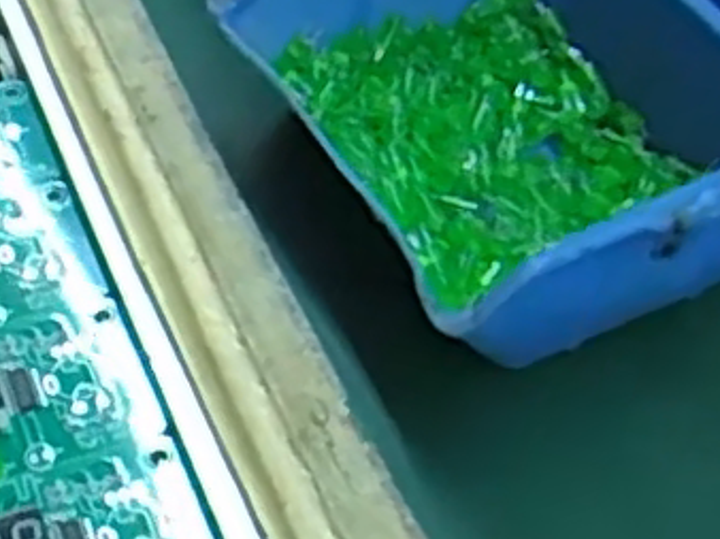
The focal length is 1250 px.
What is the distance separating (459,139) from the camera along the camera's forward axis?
0.28 metres

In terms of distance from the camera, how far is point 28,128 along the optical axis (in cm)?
30.1

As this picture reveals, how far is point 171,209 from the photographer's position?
0.887 ft

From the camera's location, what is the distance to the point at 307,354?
24.8cm

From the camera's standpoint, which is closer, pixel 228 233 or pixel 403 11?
pixel 228 233

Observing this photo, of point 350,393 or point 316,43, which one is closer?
point 350,393

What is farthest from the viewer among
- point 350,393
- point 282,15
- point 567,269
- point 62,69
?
point 62,69

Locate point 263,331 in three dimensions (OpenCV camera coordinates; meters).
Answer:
(-0.019, 0.012, 0.250)

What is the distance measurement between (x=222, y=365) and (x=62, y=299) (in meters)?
0.05

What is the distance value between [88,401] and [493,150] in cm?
10.6

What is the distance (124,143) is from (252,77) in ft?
0.11

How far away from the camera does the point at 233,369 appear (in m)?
0.25

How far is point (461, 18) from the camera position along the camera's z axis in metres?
0.30

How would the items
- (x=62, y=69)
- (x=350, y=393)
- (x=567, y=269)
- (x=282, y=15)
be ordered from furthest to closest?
(x=62, y=69) > (x=282, y=15) > (x=350, y=393) > (x=567, y=269)

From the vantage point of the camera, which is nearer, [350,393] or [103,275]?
[350,393]

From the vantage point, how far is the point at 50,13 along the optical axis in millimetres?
312

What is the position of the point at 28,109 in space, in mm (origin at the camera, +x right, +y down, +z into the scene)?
(-82, -40, 305)

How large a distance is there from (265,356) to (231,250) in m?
0.03

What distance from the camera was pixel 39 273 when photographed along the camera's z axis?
0.28 m

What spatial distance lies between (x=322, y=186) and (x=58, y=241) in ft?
0.20

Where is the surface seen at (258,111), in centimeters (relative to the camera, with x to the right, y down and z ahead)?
(-2.4, -3.7, 29.0)

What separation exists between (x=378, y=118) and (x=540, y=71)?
1.82 inches

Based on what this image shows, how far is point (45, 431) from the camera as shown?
0.25 m
